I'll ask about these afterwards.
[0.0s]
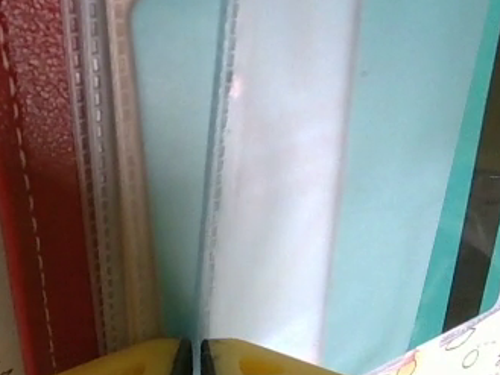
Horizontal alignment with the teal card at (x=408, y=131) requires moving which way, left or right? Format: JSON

{"result": "right"}

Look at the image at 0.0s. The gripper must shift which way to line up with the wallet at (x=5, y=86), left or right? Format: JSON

{"result": "left"}

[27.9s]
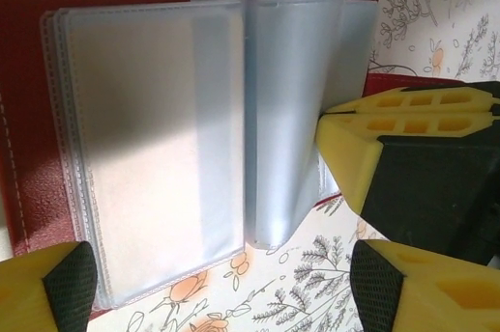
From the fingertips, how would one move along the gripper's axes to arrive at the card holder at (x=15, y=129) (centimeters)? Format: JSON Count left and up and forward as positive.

{"left_cm": 5.2, "up_cm": 2.8, "forward_cm": 1.4}

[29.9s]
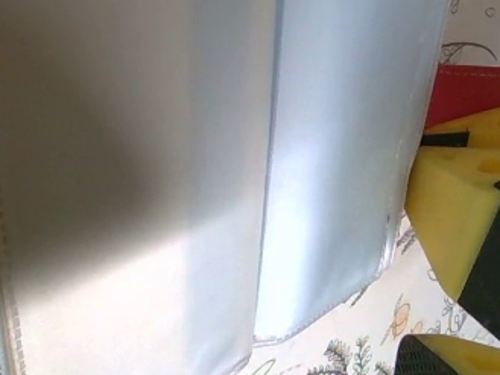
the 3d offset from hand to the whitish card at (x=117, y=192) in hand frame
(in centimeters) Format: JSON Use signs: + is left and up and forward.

{"left_cm": 1.2, "up_cm": 2.4, "forward_cm": 1.3}

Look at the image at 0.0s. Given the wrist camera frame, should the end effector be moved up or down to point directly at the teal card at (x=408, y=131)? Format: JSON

{"result": "up"}

